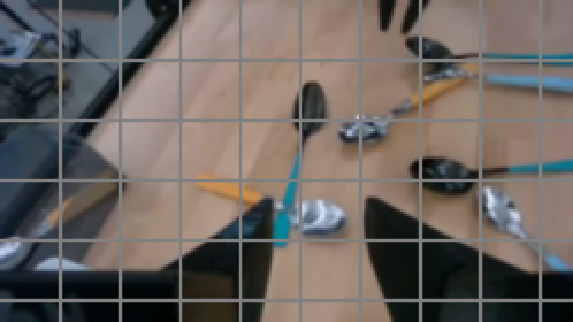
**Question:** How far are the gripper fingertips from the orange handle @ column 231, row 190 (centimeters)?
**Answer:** 23.7 cm

